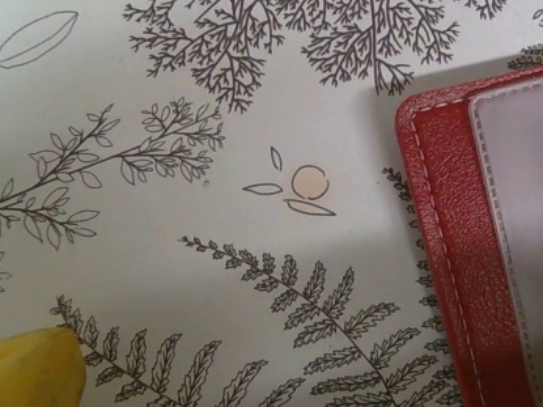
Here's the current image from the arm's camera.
Q: Please tell me the depth of pixel 289,186 as seen from the camera. Answer in centimetres.
A: 10.5
Q: Would you say pixel 208,301 lies more than 20 cm from where the camera is?
A: no
Q: the depth at pixel 264,297, in centimetres?
A: 10.4
